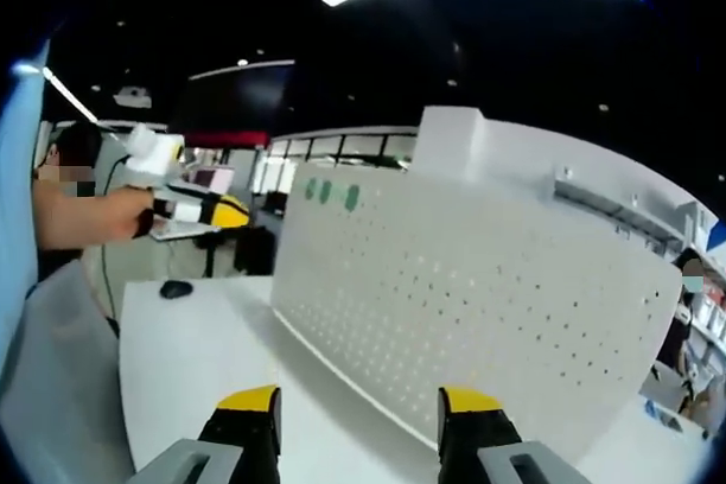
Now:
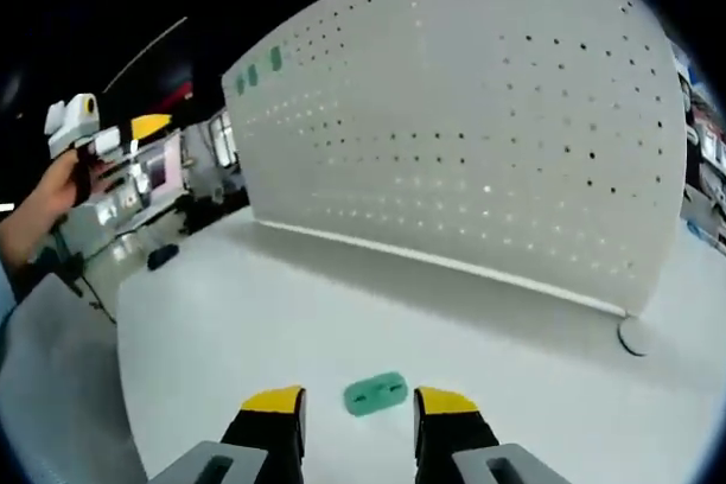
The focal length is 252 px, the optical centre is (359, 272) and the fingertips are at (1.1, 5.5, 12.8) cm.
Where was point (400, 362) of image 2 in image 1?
out of view
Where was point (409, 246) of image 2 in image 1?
[379, 399]
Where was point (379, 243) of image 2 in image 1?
[357, 386]
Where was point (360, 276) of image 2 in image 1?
[335, 408]
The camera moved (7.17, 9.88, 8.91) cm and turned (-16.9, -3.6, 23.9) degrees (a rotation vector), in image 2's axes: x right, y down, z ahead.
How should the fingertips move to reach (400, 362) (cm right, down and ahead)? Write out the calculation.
Same point in image 1: out of view, so can't triangulate
Estimated depth ≈ 18.9 cm
Right of the camera ≈ 3.3 cm
Down from the camera ≈ 7.2 cm
From the fingertips = (right, down, depth) − fingertips = (3.3, 7.2, 18.9) − (1.1, 5.5, 12.8) = (2.2, 1.7, 6.1) cm
Is that point where the fingertips would close? no
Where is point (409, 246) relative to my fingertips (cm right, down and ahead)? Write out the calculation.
Same point in image 1: (379, 399)
Lens distortion: too large to triangulate
Estimated depth ≈ 31.5 cm
Right of the camera ≈ 6.4 cm
Down from the camera ≈ -3.3 cm
From the fingertips = (right, down, depth) − fingertips = (6.4, -3.3, 31.5) − (1.1, 5.5, 12.8) = (5.3, -8.8, 18.7) cm
Is that point where the fingertips would close? no
